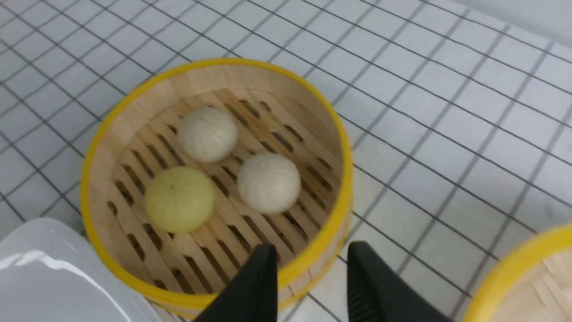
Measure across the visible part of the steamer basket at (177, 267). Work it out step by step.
Physical span ≈ 21.5 cm
Edge pixels: (81, 201), (350, 172)
Span in the image = sqrt((350 - 81)^2 + (201 - 172)^2) = 271 px
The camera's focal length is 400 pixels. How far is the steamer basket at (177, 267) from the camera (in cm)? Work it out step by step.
Distance from the camera = focal length * physical span / span in the image = 400 * 21.5 / 271 = 31.7 cm
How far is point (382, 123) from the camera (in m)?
0.42
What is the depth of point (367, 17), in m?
0.51
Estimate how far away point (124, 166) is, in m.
0.38
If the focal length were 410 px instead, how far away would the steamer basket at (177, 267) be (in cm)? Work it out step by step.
Distance from the camera = focal length * physical span / span in the image = 410 * 21.5 / 271 = 32.5 cm
